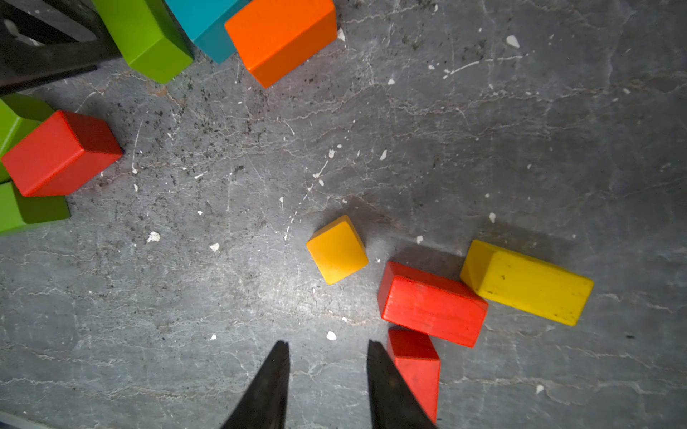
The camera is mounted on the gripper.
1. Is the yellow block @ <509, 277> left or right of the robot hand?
Right, no doubt.
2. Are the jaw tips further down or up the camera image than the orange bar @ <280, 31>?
The jaw tips are further down in the camera image.
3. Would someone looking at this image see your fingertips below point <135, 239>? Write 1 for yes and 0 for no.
1.
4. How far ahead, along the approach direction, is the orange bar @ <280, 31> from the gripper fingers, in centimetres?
Approx. 10.1 cm.
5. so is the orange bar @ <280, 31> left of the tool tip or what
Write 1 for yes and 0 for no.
1
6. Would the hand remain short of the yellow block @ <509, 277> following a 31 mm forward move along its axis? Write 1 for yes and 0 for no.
1
